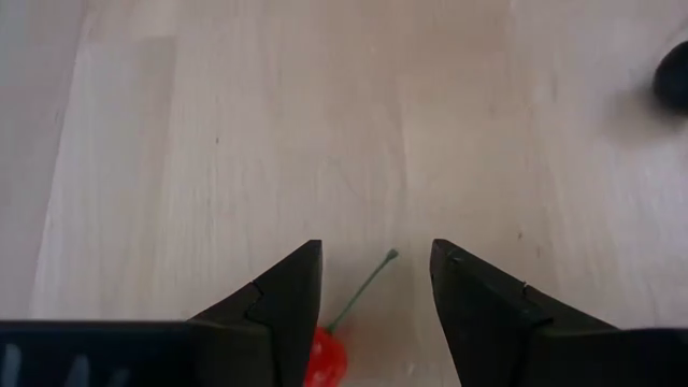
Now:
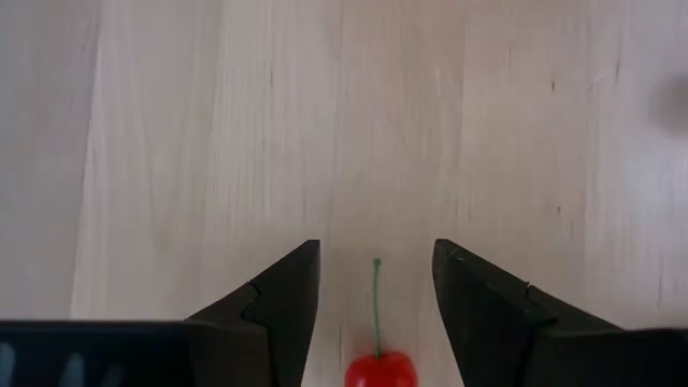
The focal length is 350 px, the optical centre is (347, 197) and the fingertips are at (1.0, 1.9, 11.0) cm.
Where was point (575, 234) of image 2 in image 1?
[543, 257]
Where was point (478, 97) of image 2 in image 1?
[419, 136]
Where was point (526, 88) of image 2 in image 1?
[465, 121]
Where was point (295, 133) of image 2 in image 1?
[239, 188]
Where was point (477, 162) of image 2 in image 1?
[426, 199]
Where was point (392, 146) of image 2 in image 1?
[337, 192]
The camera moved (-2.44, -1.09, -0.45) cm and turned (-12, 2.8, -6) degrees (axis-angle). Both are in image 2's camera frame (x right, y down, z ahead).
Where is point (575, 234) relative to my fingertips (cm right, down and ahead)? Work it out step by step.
Match in image 1: (543, 257)
Lens distortion: small
With the camera's turn undone = (543, 257) rotated by (12, -2.8, 6) degrees = (514, 201)
Disparity in x = 514 - 575 = -61 px
Pixels from centre = 514 - 347 = 167 px
Depth = (focal length · move right - pixels from centre · move ahead) / disparity = (350 · (-2.44) - 167 · (-0.45)) / (-61) = (-854 - (-75.15)) / (-61) = -778.85 / (-61) = 12.8 cm
Right of the camera ≈ 8.5 cm
Down from the camera ≈ 1.4 cm
From the fingertips = (right, down, depth) - fingertips = (8.5, 1.4, 12.8) - (1.0, 1.9, 11.0) = (7.5, -0.5, 1.8) cm
Would the fingertips close on that exact spot? no
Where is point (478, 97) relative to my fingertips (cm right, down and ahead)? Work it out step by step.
Match in image 1: (419, 136)
Lens distortion: small
With the camera's turn undone = (419, 136) rotated by (12, -2.8, 6) degrees = (415, 65)
Disparity in x = 415 - 478 = -63 px
Pixels from centre = 415 - 347 = 68 px
Depth = (focal length · move right - pixels from centre · move ahead) / disparity = (350 · (-2.44) - 68 · (-0.45)) / (-63) = (-854 - (-30.6)) / (-63) = -823.4 / (-63) = 13.1 cm
Right of the camera = (x - centre x) · depth / focal length = (478 - 347) · 13.1 / 350 = 4.9 cm
Down from the camera = (y - centre y) · depth / focal length = (97 - 197) · 13.1 / 350 = -3.7 cm
From the fingertips = (right, down, depth) - fingertips = (4.9, -3.7, 13.1) - (1.0, 1.9, 11.0) = (3.9, -5.6, 2.1) cm
Would the fingertips close on that exact spot? no
